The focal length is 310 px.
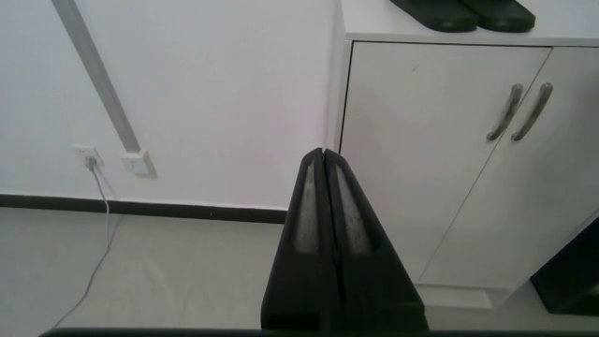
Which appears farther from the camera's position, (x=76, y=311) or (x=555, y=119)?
(x=76, y=311)

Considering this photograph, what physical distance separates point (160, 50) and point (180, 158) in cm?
34.5

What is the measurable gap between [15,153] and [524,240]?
1519 mm

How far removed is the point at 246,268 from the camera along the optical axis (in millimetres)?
1030

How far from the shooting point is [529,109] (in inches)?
18.34

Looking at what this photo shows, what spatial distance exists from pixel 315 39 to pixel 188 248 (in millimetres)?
805

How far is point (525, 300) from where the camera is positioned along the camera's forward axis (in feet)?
3.19

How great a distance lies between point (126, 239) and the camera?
1.10 meters

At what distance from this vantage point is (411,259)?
2.564 ft

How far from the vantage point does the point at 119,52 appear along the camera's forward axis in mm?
757

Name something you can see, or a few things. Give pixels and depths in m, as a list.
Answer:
- white cabinet (421, 140): 0.516 m

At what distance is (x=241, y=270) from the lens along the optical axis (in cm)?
102.5

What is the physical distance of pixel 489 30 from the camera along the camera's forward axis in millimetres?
404

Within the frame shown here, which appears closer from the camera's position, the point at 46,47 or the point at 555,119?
the point at 555,119

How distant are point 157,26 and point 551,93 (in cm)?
79.0

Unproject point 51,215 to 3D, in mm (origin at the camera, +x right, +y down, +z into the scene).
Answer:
(-935, 161, 1163)

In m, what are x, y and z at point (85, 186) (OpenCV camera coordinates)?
(-0.754, 0.046, 1.093)

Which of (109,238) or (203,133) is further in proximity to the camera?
(109,238)
